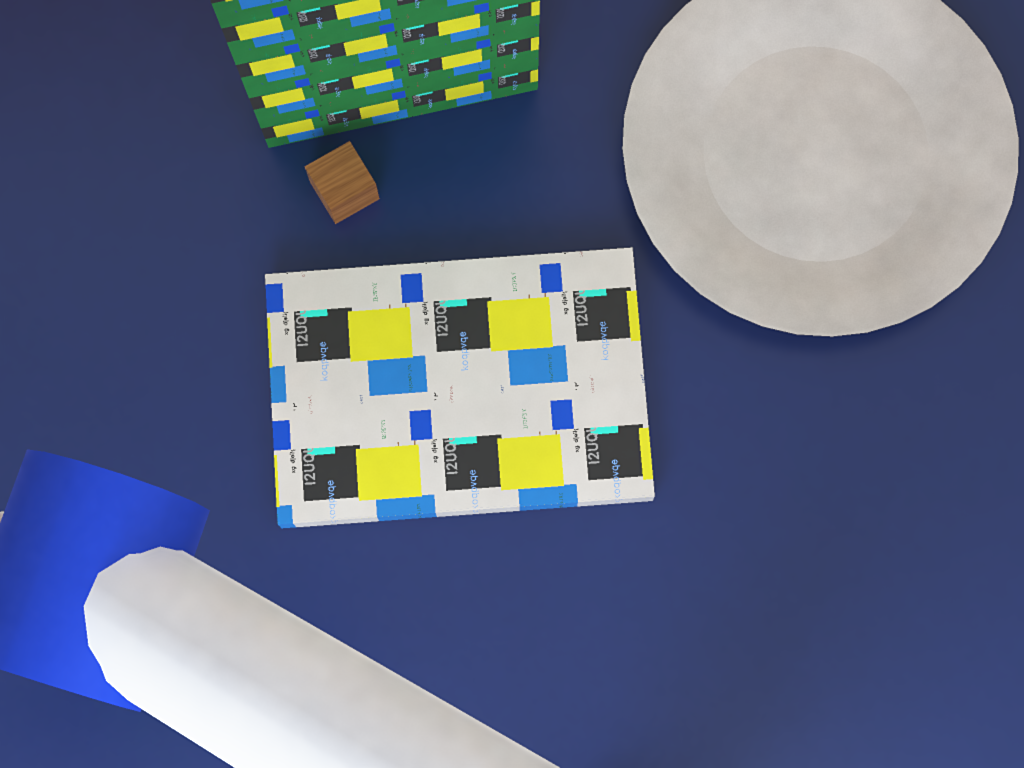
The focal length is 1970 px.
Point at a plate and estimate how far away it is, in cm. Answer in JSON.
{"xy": [821, 157], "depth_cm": 134.0}
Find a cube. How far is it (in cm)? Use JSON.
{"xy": [342, 182], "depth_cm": 130.6}
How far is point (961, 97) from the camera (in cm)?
133.8
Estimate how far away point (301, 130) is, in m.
1.33
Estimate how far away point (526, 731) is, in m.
1.27
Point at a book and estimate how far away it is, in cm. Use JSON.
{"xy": [457, 388], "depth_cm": 129.1}
